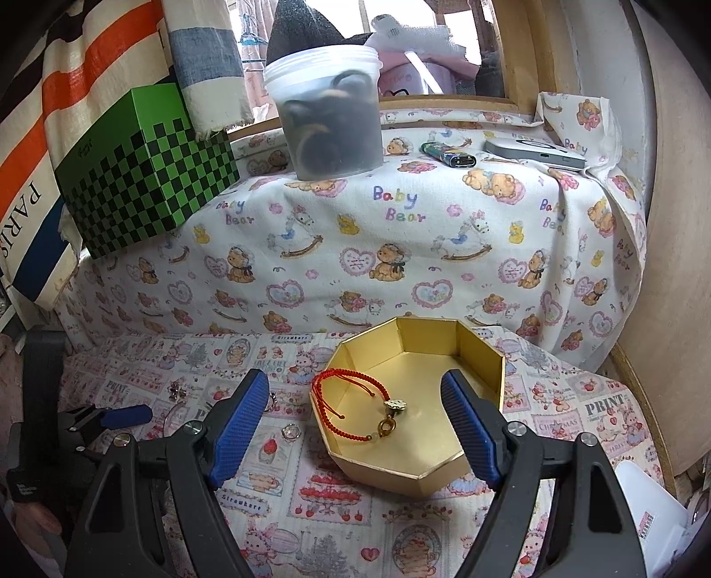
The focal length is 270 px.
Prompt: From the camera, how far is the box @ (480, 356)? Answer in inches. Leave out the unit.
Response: 6.9

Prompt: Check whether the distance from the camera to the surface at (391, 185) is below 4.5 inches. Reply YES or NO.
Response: NO

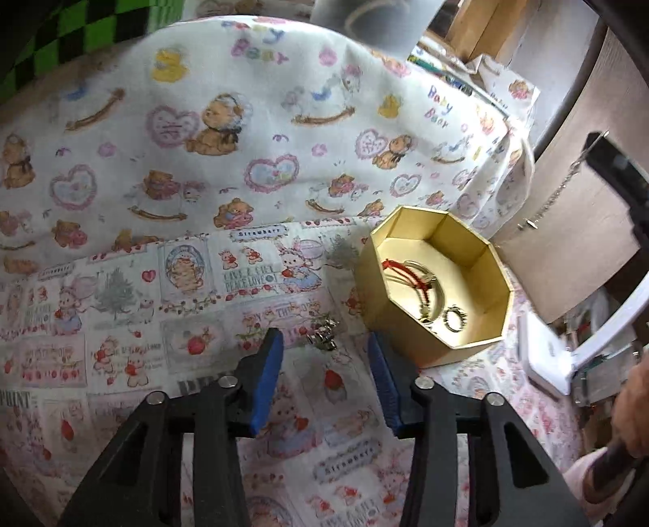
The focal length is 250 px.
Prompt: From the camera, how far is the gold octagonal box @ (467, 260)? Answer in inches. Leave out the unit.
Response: 8.2

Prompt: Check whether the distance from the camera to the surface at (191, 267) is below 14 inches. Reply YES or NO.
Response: YES

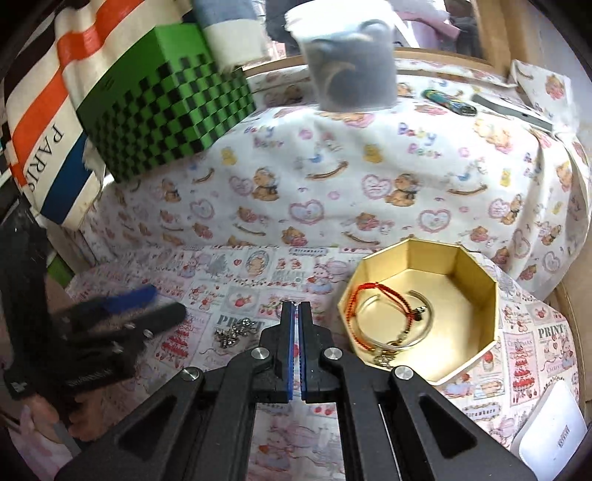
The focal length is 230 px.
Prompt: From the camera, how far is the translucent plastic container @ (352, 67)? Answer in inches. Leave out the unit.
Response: 5.1

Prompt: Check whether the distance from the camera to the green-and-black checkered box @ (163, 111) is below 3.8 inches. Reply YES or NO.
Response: NO

